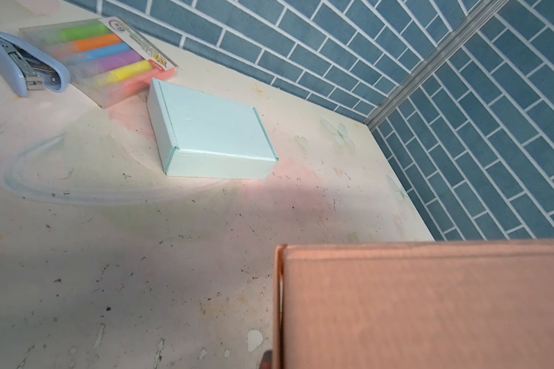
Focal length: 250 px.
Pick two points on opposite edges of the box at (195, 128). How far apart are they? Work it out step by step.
Actual span ~ 15.3 cm
Opposite edges: (153, 127), (266, 132)
Span in the image = sqrt((266 - 153)**2 + (132 - 127)**2) = 113 px
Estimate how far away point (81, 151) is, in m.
0.253
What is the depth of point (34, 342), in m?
0.172
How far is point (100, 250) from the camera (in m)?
0.221
